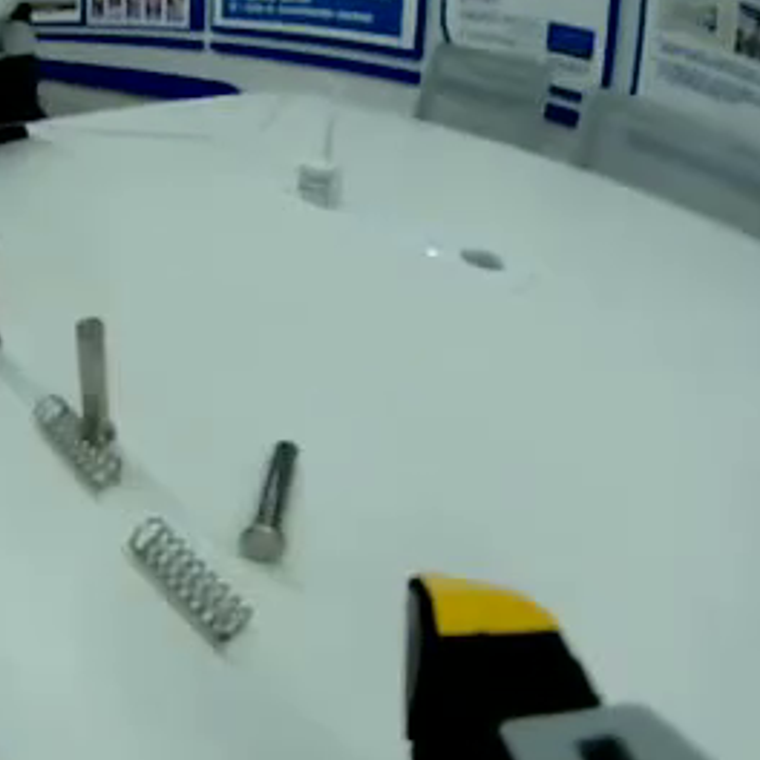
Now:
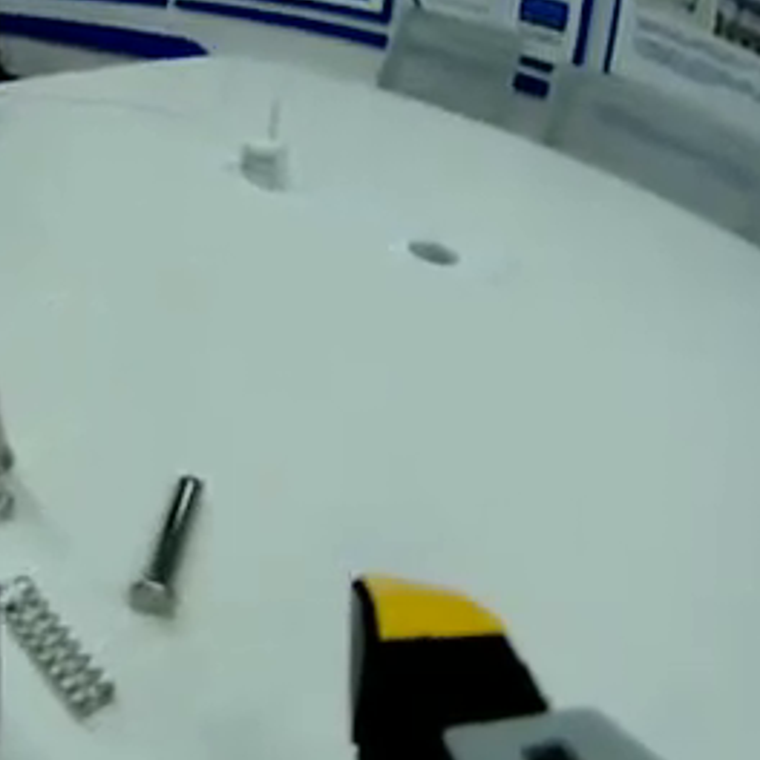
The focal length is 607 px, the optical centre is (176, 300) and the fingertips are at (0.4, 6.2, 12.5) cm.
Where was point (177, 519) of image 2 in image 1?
[279, 475]
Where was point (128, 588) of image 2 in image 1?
[237, 537]
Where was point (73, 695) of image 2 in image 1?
[212, 623]
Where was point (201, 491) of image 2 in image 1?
[296, 456]
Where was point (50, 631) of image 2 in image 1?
[189, 565]
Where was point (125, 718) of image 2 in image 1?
[250, 650]
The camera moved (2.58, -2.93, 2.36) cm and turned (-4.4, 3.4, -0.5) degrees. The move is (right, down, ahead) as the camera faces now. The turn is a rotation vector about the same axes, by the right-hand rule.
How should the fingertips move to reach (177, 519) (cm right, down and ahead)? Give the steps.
Match in image 1: (279, 475)
Lens distortion: small
With the camera's turn undone = (279, 475) rotated by (4.4, -3.4, 0.5) degrees = (239, 425)
Shift in y = 425 - 519 = -94 px
Pixels from centre = 425 - 300 = 125 px
Depth = (focal length · move down - pixels from centre · move ahead) / shift = (607 · (-2.93) - 125 · 2.36) / (-94) = (-1778.51 - 295) / (-94) = -2073.51 / (-94) = 22.1 cm
Right of the camera ≈ 0.0 cm
Down from the camera ≈ 8.4 cm
Offset = (right, down, depth) - fingertips = (0.0, 8.4, 22.1) - (0.4, 6.2, 12.5) = (-0.4, 2.2, 9.6) cm
Between the fingers? no
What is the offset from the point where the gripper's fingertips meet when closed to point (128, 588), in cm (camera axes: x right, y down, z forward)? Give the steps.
Match in image 1: (237, 537)
Lens distortion: too large to triangulate
Depth ≈ 19.8 cm
Right of the camera ≈ -1.7 cm
Down from the camera ≈ 10.2 cm
Offset = (right, down, depth) - fingertips = (-1.7, 10.2, 19.8) - (0.4, 6.2, 12.5) = (-2.1, 4.0, 7.3) cm
Between the fingers? no
